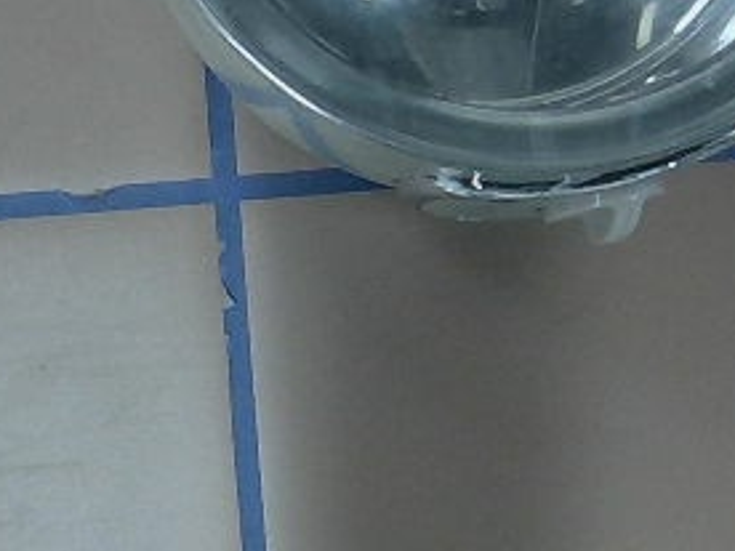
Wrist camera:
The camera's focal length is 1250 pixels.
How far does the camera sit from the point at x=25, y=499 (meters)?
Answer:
0.495 meters
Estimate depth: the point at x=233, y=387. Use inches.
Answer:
19.6 inches
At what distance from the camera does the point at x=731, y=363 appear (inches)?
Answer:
20.1 inches
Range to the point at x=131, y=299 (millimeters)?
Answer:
493 millimeters
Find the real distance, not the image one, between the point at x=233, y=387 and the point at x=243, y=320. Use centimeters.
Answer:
2.7 centimeters
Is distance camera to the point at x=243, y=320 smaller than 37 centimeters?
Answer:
no
